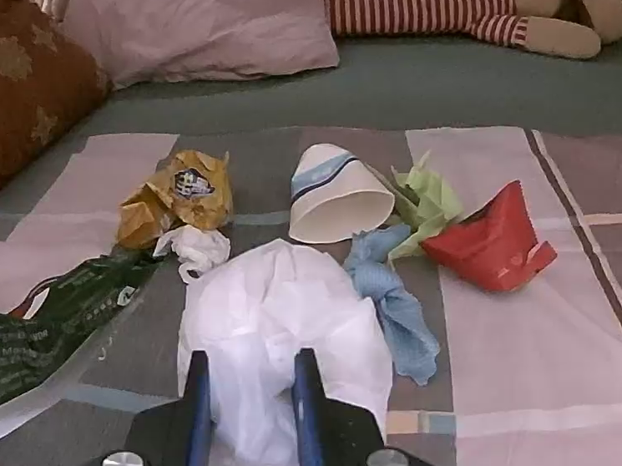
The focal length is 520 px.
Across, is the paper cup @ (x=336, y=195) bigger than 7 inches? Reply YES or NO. NO
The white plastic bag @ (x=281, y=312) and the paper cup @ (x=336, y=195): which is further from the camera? The paper cup
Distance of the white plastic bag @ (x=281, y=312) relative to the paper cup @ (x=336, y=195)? 28.1 centimeters
